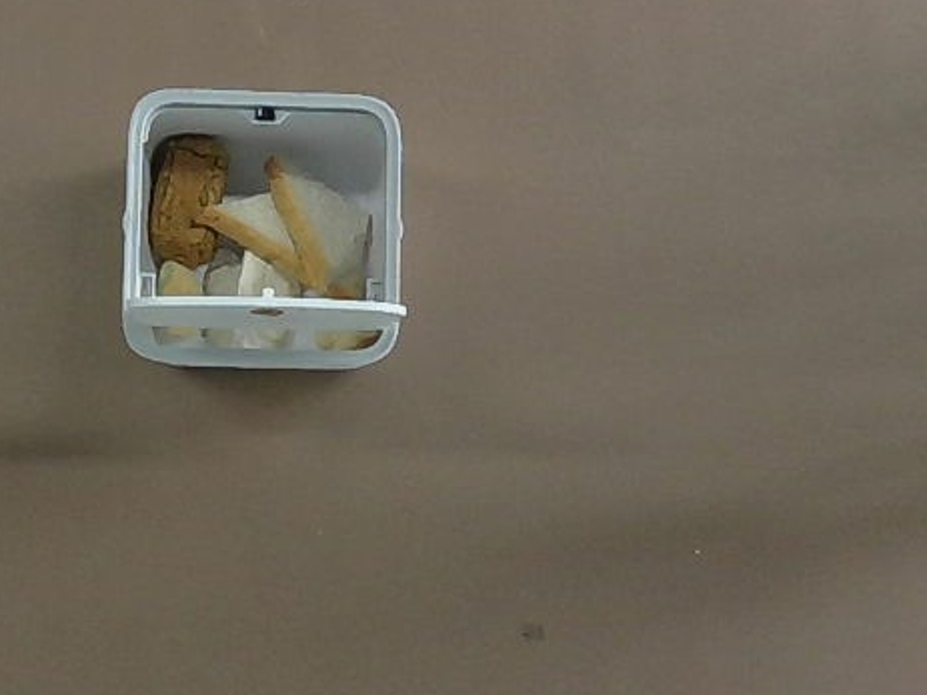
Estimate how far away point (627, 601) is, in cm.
85.4
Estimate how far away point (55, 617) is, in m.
0.850
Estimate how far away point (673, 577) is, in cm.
85.4
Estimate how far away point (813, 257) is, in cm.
88.6
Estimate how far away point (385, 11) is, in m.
0.900
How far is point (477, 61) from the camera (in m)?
0.897
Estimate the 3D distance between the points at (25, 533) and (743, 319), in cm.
47.7
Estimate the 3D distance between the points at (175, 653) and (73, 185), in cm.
30.2
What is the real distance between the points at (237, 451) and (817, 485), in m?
0.365
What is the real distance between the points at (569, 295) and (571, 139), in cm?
10.2
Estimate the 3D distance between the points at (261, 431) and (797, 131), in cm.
40.0
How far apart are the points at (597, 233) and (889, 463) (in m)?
0.231
